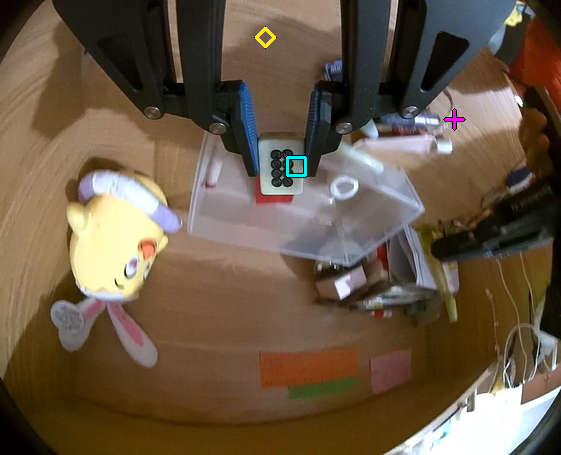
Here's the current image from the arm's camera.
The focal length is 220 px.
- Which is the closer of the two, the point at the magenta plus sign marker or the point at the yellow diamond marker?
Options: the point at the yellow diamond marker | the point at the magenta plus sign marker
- the point at the yellow diamond marker
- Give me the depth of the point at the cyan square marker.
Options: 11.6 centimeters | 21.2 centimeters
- 11.6 centimeters
